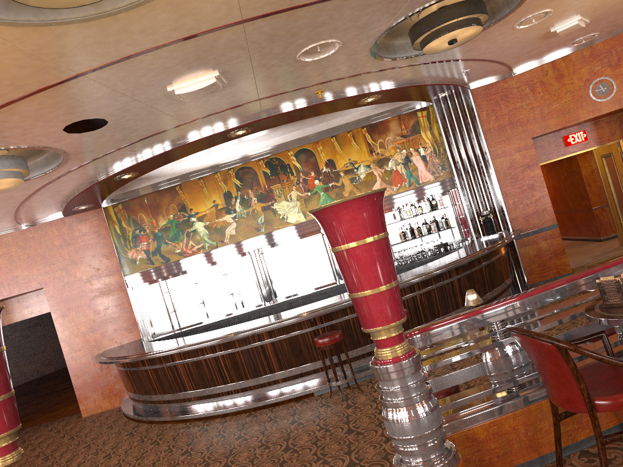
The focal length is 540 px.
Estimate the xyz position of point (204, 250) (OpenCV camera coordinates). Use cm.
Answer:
(-195, 18, 985)

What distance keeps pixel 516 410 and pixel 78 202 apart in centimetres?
776

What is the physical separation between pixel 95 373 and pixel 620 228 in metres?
10.2

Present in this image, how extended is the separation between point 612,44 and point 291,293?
6689 millimetres

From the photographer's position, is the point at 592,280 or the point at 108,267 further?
the point at 108,267

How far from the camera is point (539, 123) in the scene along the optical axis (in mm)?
9144

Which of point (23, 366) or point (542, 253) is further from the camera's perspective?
point (23, 366)

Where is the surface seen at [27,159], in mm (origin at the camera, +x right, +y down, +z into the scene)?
(-3447, -987, 6538)

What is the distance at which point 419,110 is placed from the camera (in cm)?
961

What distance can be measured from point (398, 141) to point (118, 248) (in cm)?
546

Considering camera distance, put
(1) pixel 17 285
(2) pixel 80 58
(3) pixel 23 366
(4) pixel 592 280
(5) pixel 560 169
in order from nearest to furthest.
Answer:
(4) pixel 592 280 → (2) pixel 80 58 → (1) pixel 17 285 → (5) pixel 560 169 → (3) pixel 23 366

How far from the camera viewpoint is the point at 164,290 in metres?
10.1

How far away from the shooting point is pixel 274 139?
9.68m

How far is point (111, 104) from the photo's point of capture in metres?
4.94

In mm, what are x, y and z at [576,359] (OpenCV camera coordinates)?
(1451, 647, 2954)

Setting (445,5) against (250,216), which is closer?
(445,5)

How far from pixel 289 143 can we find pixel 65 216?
4178mm

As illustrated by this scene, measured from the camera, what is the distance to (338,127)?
9.61m

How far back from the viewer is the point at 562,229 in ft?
44.5

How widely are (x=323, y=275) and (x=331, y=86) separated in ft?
13.7

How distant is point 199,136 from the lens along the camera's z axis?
6987 mm

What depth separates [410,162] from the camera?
963 cm

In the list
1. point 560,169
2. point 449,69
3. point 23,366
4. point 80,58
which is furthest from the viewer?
point 23,366
